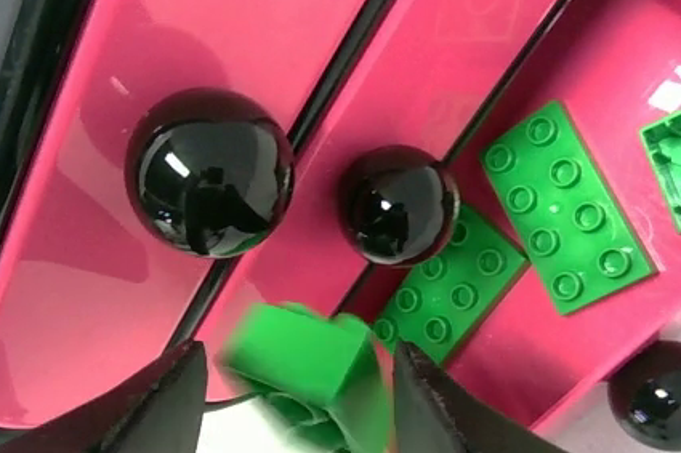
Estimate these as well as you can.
Input: Give your best guess for how wide the green lego seen at (587, 253) is.
1. 5 cm 2. 3 cm
Output: 2
Input: Sanity check: how long is the green lego seen at (587, 253) really?
1. 6 cm 2. 4 cm
Output: 1
Input: Pick the farther one: the green brick seen at (444, 296) or the green lego seen at (587, 253).
1. the green brick 2. the green lego
Output: 1
